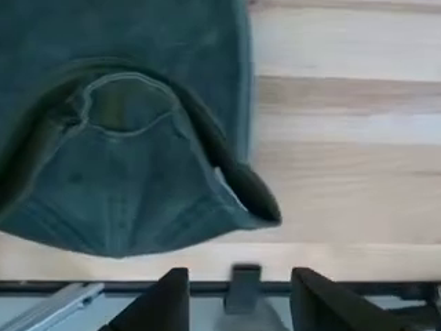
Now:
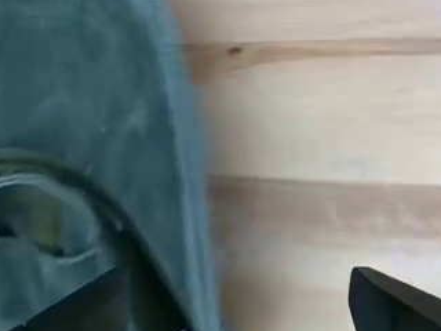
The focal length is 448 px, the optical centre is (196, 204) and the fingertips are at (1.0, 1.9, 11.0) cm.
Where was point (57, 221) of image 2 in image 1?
[122, 108]
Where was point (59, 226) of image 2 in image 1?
[124, 111]
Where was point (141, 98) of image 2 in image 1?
[214, 28]
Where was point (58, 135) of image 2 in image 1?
[144, 48]
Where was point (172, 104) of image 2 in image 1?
[242, 32]
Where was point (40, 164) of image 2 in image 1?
[126, 68]
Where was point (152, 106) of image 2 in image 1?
[222, 33]
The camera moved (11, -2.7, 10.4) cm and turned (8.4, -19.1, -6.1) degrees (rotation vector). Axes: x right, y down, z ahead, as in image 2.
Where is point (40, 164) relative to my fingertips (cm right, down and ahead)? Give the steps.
Match in image 1: (126, 68)
Lens distortion: small
With the camera's turn undone = (126, 68) rotated by (-8.4, 19.1, 6.1) degrees = (288, 138)
Shift in x = 288 - 40 = 248 px
Pixels from centre = 288 - 196 = 92 px
Depth = (focal length × move right - pixels from centre × move ahead) / shift = (448 × 11 - 92 × 10.4) / 248 = (4928 - 956.8) / 248 = 3971.2 / 248 = 16.0 cm
Right of the camera = (x - centre x) × depth / focal length = (40 - 196) × 16.0 / 448 = -5.6 cm
Down from the camera = (y - centre y) × depth / focal length = (164 - 204) × 16.0 / 448 = -1.4 cm
Offset = (right, down, depth) - fingertips = (-5.6, -1.4, 16.0) - (1.0, 1.9, 11.0) = (-6.6, -3.3, 5.0) cm
Between the fingers? no
